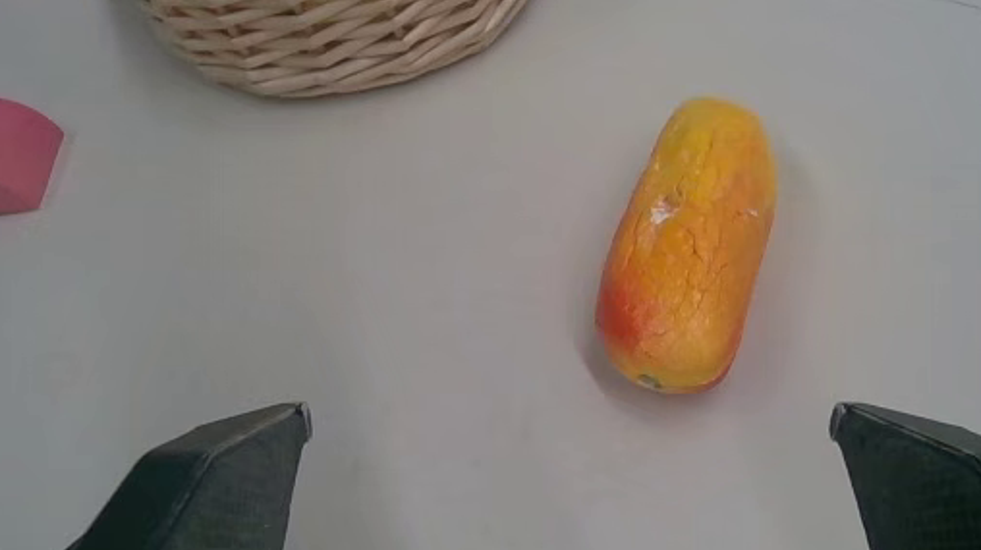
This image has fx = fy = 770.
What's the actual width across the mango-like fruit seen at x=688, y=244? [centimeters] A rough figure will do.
5 centimeters
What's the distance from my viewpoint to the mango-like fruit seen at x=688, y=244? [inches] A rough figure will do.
9 inches
